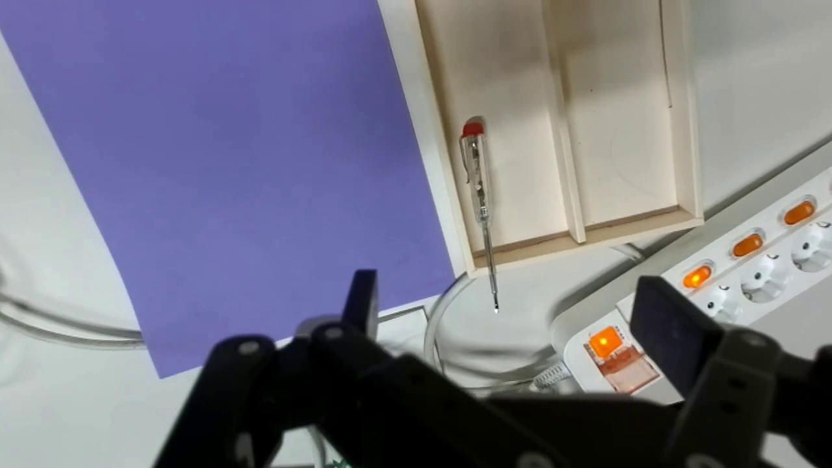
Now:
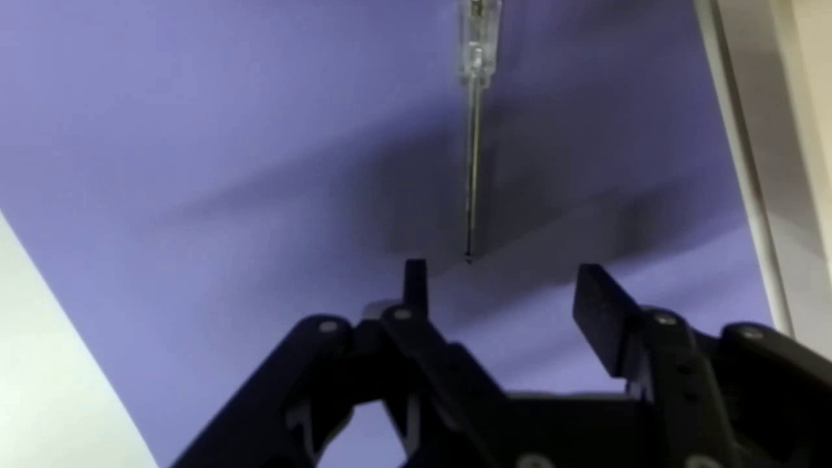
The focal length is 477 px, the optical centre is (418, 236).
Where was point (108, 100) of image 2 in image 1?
[109, 98]
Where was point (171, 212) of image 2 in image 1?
[136, 155]
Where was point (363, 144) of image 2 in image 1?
[232, 132]
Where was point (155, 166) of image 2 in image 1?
[130, 132]
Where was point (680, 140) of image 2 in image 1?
[393, 148]
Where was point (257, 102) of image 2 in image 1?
[181, 107]
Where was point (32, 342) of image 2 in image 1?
[63, 211]
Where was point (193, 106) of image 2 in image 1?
[150, 105]
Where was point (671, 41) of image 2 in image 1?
[387, 99]
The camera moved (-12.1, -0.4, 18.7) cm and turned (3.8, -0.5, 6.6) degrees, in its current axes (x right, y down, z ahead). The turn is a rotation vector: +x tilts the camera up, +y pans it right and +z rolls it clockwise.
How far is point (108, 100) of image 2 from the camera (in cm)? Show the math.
Match in image 1: (109, 98)
Lens distortion: small
With the camera's turn undone = (109, 98) rotated by (-3.8, 0.5, -6.6) degrees = (107, 167)
Disparity in y = 167 - 100 = 67 px
Pixels from centre = 167 - 236 = -69 px
Depth = (focal length × move down - pixels from centre × move ahead) / disparity = (477 × (-0.4) - (-69) × 18.7) / 67 = (-190.8 - (-1290.3)) / 67 = 1099.5 / 67 = 16.4 cm
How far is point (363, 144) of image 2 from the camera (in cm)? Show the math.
Match in image 1: (232, 132)
Lens distortion: small
With the camera's turn undone = (232, 132) rotated by (-3.8, 0.5, -6.6) degrees = (230, 186)
Disparity in x = 230 - 363 = -133 px
Pixels from centre = 230 - 418 = -188 px
Depth = (focal length × move right - pixels from centre × move ahead) / disparity = (477 × (-12.1) - (-188) × 18.7) / (-133) = (-5771.7 - (-3515.6)) / (-133) = -2256.1 / (-133) = 17.0 cm
